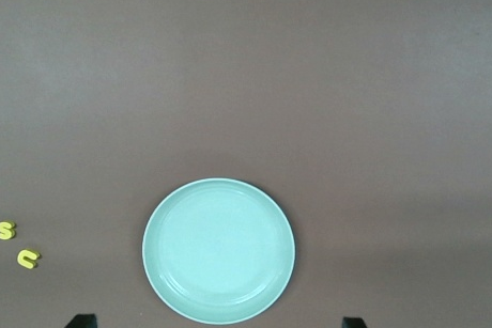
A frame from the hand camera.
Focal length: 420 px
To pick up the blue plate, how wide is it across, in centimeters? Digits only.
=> 19.9
